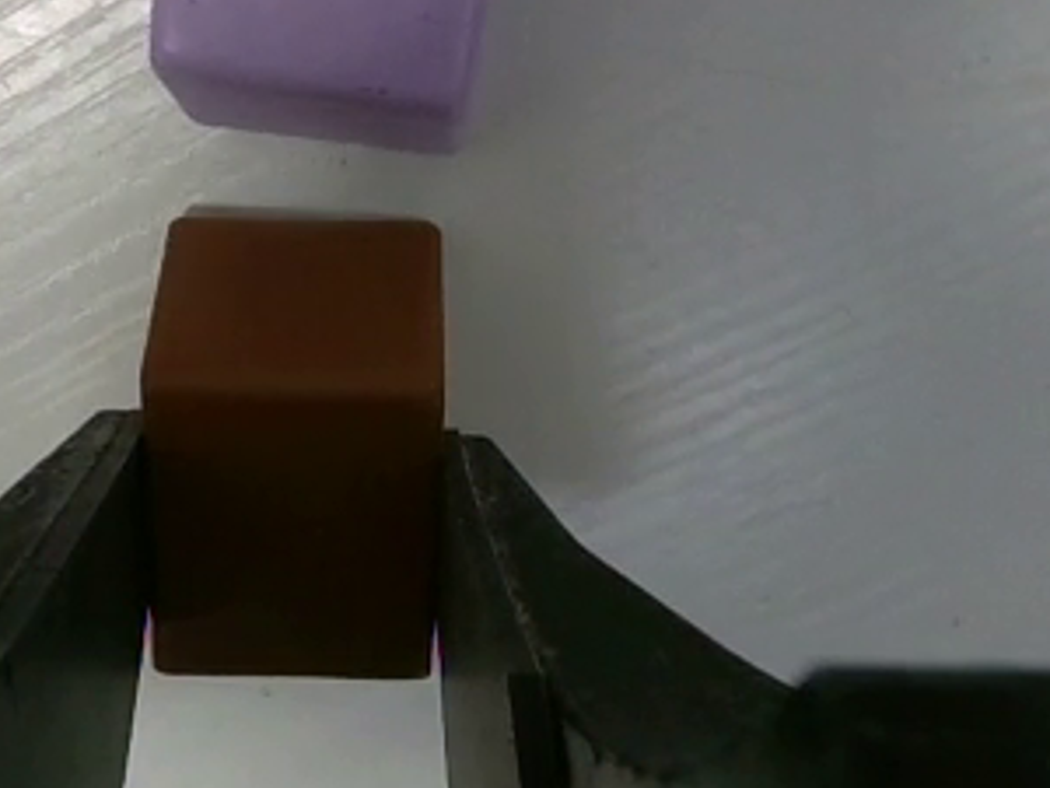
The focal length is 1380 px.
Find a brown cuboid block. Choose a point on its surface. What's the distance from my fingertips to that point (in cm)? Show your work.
Where the fingertips would meet: pixel (290, 457), depth: about 14.9 cm
Brown cuboid block: pixel (295, 358), depth: about 13.3 cm
Ahead = object depth - fingertip depth = 13.3 - 14.9 = -1.6 cm
Right of the fingertips: about 0.1 cm
Down from the fingertips: about -1.1 cm
Distance = sqrt(ahead^2 + right^2 + down^2) = sqrt((-1.6)^2 + 0.1^2 + (-1.1)^2) = 1.9 cm
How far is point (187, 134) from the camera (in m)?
0.151
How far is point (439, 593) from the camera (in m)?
0.141
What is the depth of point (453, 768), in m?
0.125
